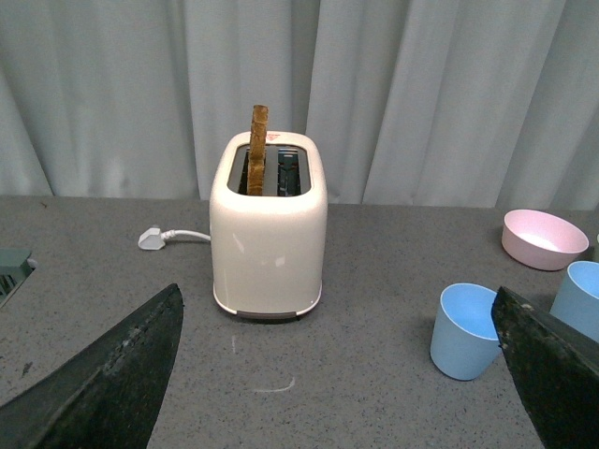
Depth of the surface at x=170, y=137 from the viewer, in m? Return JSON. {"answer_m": 0.636}
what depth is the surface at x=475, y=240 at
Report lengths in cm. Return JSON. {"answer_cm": 63.1}
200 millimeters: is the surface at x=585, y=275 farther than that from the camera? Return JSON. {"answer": true}
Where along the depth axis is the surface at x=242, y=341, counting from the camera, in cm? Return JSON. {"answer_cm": 42.9}
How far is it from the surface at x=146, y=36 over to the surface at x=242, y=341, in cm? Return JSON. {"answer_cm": 45.9}
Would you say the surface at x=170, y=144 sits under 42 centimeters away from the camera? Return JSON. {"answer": false}
